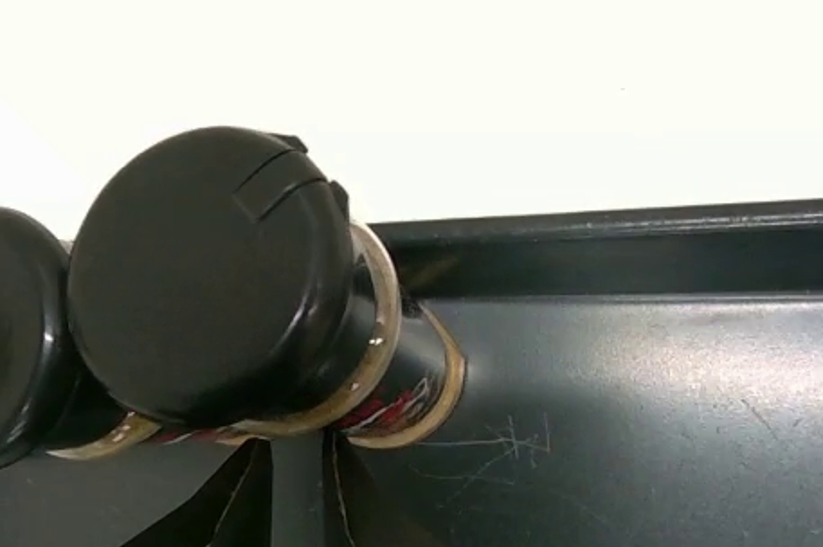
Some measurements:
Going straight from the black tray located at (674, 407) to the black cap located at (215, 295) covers 12.6 centimetres.
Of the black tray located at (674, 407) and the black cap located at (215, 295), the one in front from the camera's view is the black cap.
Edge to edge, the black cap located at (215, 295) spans 3.9 centimetres.
